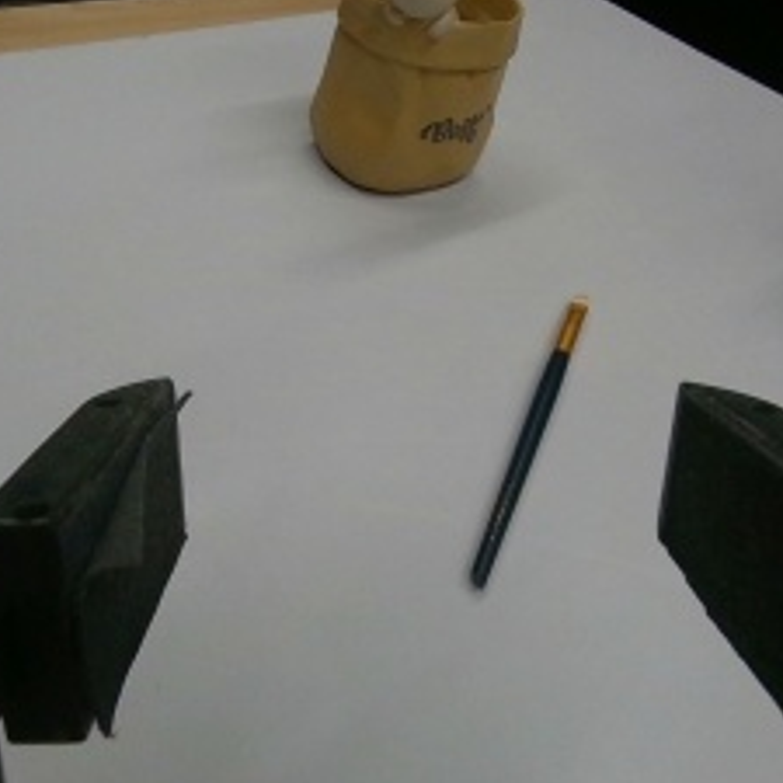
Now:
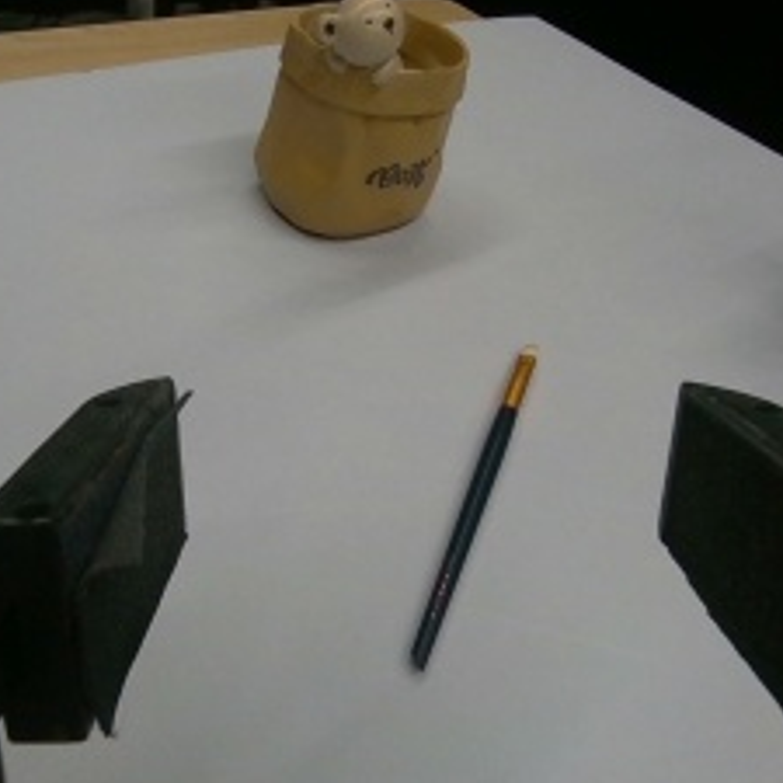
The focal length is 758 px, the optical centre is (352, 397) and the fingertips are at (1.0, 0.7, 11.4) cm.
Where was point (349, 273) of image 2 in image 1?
[401, 227]
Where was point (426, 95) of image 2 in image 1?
[480, 49]
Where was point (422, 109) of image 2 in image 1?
[476, 63]
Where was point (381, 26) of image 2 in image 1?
out of view
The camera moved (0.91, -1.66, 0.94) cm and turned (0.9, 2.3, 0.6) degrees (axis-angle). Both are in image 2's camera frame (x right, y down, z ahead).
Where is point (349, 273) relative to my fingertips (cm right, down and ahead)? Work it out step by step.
In image 1: (401, 227)
Lens distortion: small
Without the rotation = (401, 227) rotated by (-0.9, -2.3, -0.6) degrees = (369, 239)
Shift in y = 239 - 273 = -34 px
Pixels from centre = 239 - 397 = -158 px
Depth = (focal length * move down - pixels from centre * move ahead) / shift = (758 * (-1.66) - (-158) * 0.94) / (-34) = (-1258.28 - (-148.52)) / (-34) = -1109.76 / (-34) = 32.6 cm
Right of the camera = (x - centre x) * depth / focal length = (349 - 352) * 32.6 / 758 = -0.1 cm
Down from the camera = (y - centre y) * depth / focal length = (273 - 397) * 32.6 / 758 = -5.3 cm
From the fingertips = (right, down, depth) - fingertips = (-0.1, -5.3, 32.6) - (1.0, 0.7, 11.4) = (-1.1, -6.0, 21.2) cm
Would the fingertips close on that exact spot? no
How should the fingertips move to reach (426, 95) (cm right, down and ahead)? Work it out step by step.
In image 1: (480, 49)
Lens distortion: small
Without the rotation = (480, 49) rotated by (-0.9, -2.3, -0.6) degrees = (445, 64)
Shift in y = 64 - 95 = -31 px
Pixels from centre = 64 - 397 = -333 px
Depth = (focal length * move down - pixels from centre * move ahead) / shift = (758 * (-1.66) - (-333) * 0.94) / (-31) = (-1258.28 - (-313.02)) / (-31) = -945.26 / (-31) = 30.5 cm
Right of the camera = (x - centre x) * depth / focal length = (426 - 352) * 30.5 / 758 = 3.0 cm
Down from the camera = (y - centre y) * depth / focal length = (95 - 397) * 30.5 / 758 = -12.2 cm
From the fingertips = (right, down, depth) - fingertips = (3.0, -12.2, 30.5) - (1.0, 0.7, 11.4) = (2.0, -12.9, 19.1) cm
Would the fingertips close on that exact spot? no
